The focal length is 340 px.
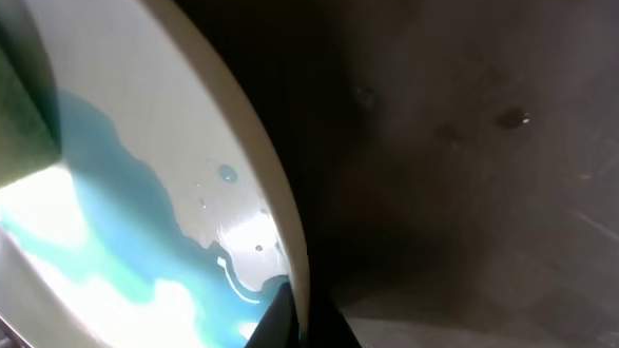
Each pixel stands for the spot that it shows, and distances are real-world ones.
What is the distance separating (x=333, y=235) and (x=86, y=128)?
0.258ft

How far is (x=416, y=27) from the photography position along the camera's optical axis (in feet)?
0.195

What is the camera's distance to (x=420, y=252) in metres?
0.079

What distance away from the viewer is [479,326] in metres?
0.081

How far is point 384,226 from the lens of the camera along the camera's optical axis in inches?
3.12

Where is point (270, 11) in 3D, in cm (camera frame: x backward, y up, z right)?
(-6.8, 3.3, -0.8)

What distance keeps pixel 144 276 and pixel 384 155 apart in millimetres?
98

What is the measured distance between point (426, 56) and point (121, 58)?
0.226ft

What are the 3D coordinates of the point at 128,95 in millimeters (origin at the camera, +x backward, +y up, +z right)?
(-85, 20, -46)

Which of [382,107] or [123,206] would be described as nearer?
[382,107]

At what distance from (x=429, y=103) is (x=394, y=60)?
10 mm

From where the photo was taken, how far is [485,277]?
7.5 cm

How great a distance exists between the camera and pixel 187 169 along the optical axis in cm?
8.7

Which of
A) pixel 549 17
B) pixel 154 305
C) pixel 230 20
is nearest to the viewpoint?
pixel 549 17

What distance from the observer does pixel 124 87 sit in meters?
0.084

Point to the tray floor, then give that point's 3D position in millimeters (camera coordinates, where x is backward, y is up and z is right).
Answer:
(497,143), at (-62, 5, 34)

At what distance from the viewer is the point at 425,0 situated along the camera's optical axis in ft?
0.187
